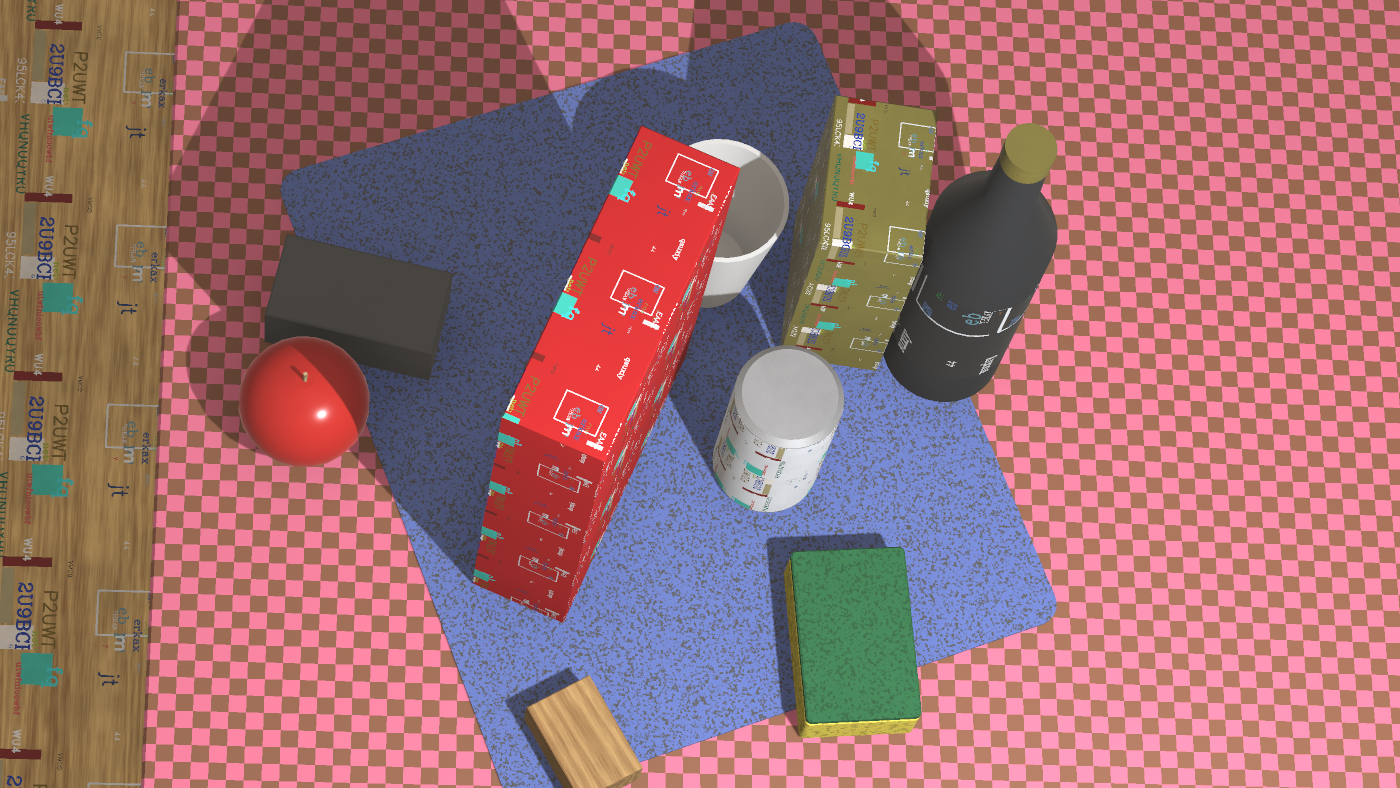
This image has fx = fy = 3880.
Q: Does the block at 359,305 fit in 0.11 m of space side to side?
A: Yes
Q: What is the true length of the sponge at 852,642, not its size in pixels (metres)? Round it. Leave out the unit.
A: 0.1
Q: Actual length of the block at 359,305, please. I need it in metres. Round it. Leave out the unit.
A: 0.1
Q: I'd like the distance from the camera to the block at 359,305. I need it in metres. Round it. Leave out the unit.
A: 2.4
Q: Check whether the width of the sponge at 852,642 is under 0.04 m.
A: No
